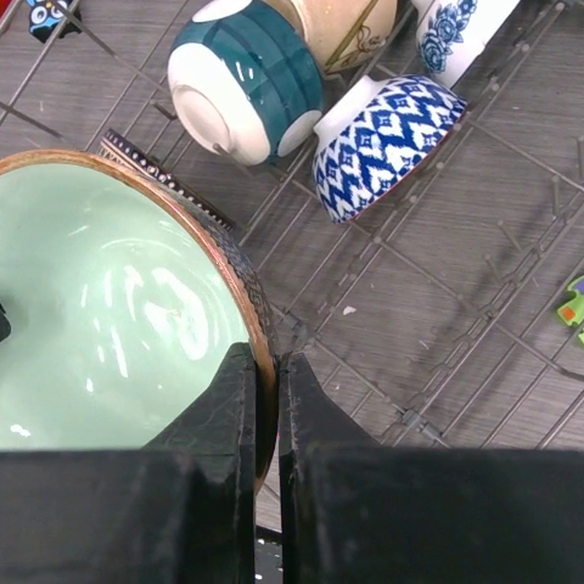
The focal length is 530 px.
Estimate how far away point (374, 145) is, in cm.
30.7
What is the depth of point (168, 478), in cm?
3.6
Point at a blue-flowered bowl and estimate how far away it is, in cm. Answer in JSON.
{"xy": [383, 128], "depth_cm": 30.5}
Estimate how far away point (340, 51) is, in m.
0.355
